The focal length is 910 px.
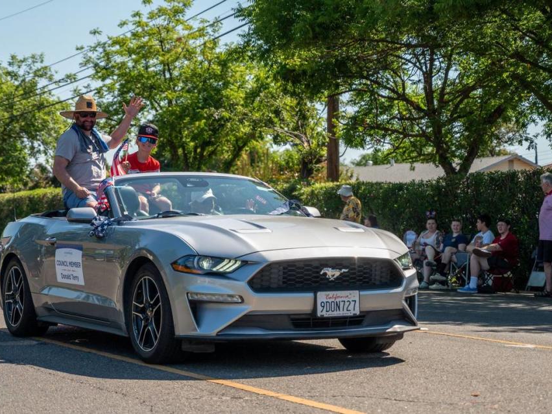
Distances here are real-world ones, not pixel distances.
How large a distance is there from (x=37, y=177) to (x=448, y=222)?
59.8 meters

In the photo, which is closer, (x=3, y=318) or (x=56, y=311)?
(x=56, y=311)

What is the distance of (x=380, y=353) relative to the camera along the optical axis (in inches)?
286

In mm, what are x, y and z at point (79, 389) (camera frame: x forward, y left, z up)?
(5925, 1270, -1180)

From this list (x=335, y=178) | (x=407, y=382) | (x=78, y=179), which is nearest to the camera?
(x=407, y=382)

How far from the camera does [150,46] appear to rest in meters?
35.0

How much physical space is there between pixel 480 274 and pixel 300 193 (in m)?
8.74

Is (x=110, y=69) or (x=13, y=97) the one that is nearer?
(x=110, y=69)

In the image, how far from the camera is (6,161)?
155ft

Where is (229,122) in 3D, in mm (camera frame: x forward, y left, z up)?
(34328, 1727, 3175)

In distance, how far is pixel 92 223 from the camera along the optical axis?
7.52 metres

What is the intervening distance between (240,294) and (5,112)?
44.0m

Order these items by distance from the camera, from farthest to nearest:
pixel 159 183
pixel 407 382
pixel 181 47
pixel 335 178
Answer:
pixel 181 47 → pixel 335 178 → pixel 159 183 → pixel 407 382

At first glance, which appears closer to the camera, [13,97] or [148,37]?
[148,37]

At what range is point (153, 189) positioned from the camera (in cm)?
777

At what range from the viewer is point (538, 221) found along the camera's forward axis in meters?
16.6

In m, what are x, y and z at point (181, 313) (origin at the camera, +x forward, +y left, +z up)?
(6.31, 0.65, -0.73)

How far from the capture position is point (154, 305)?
668 cm

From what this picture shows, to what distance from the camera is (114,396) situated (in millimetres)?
5657

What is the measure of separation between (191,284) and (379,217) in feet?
48.4

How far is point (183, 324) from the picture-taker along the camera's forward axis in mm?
6318

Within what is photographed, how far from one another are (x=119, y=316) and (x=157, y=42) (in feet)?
96.3

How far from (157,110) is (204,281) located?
29.7 m
